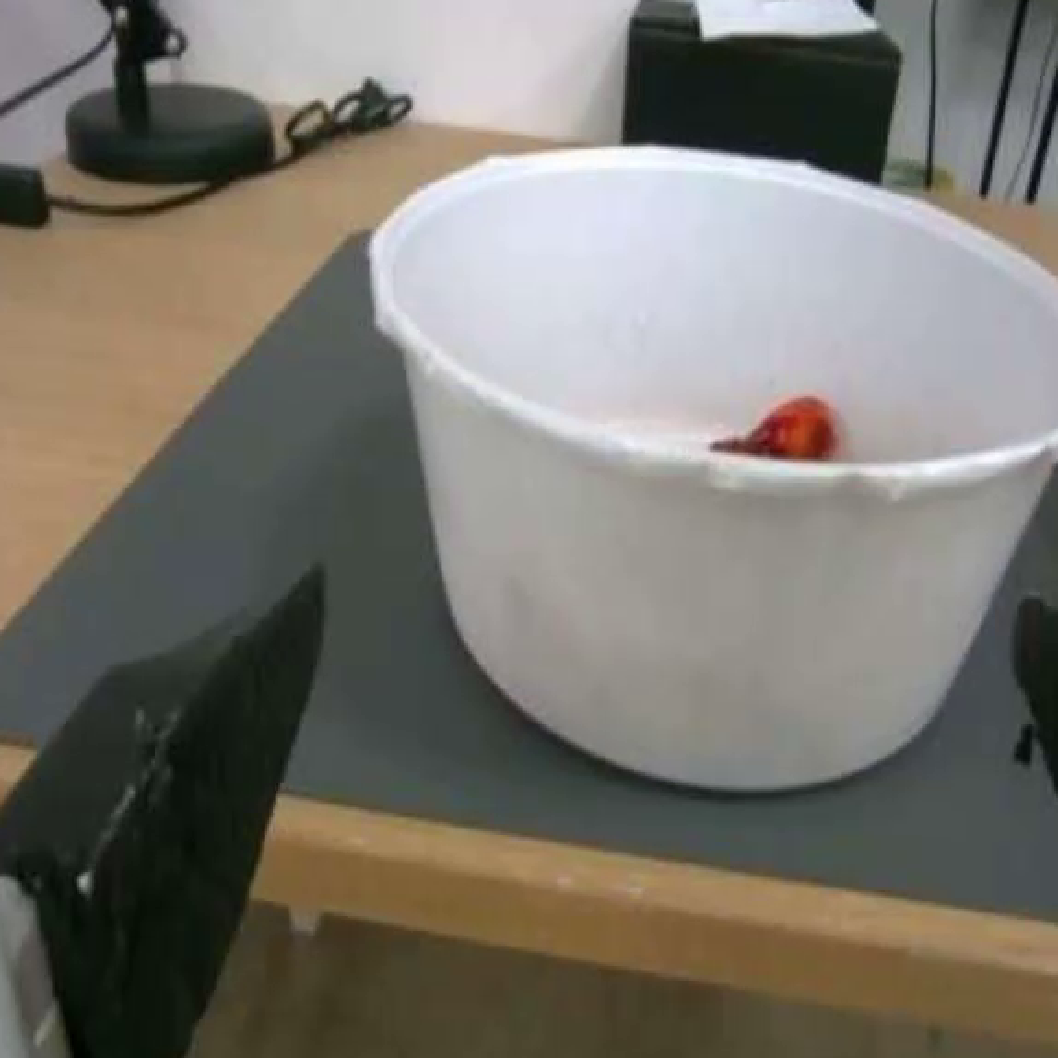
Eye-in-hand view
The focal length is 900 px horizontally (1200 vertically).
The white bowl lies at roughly 0.241m from the camera.
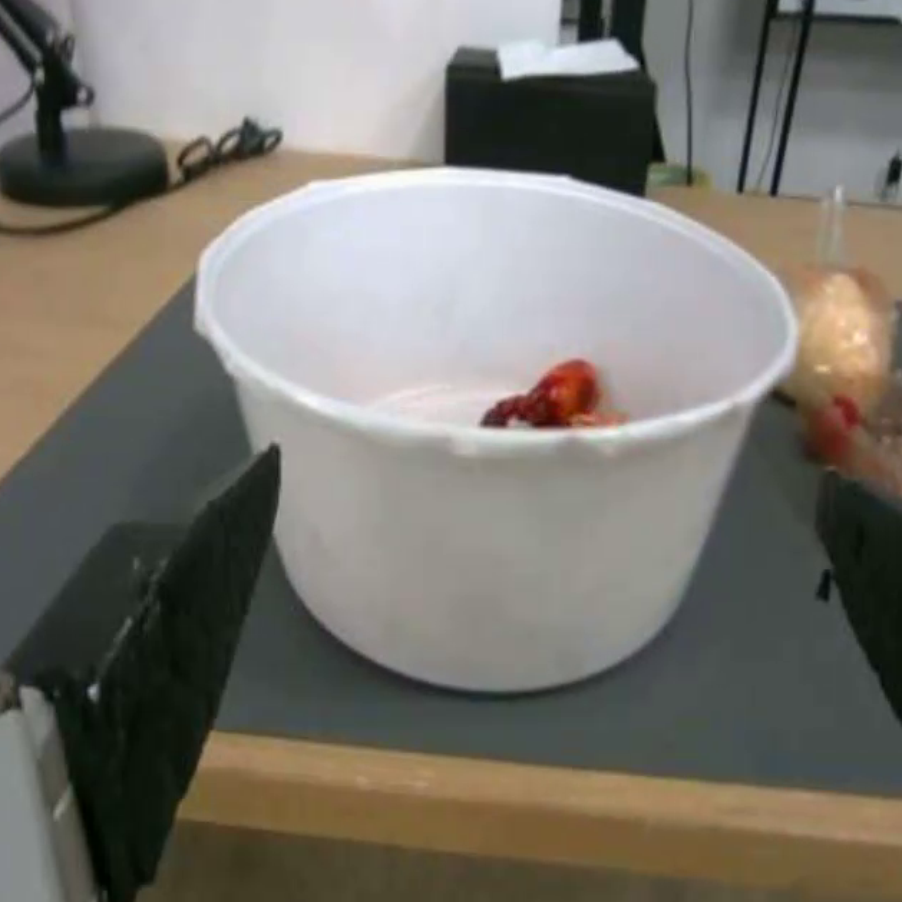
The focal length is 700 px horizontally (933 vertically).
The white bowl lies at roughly 0.227m from the camera.
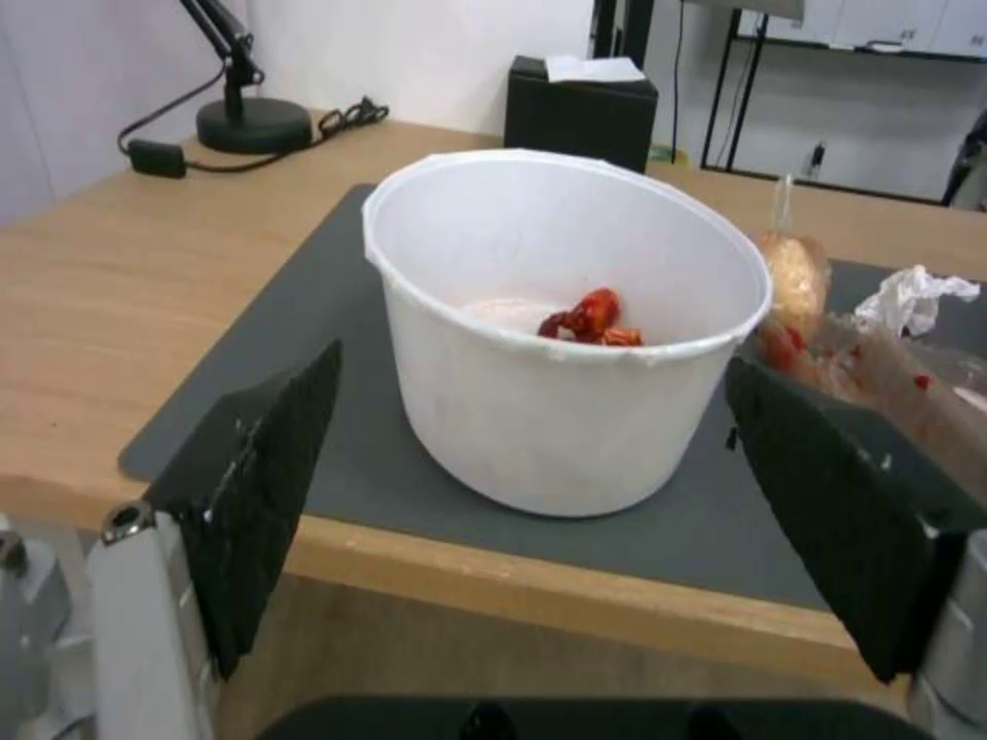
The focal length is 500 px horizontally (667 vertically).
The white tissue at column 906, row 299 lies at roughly 0.443m from the camera.
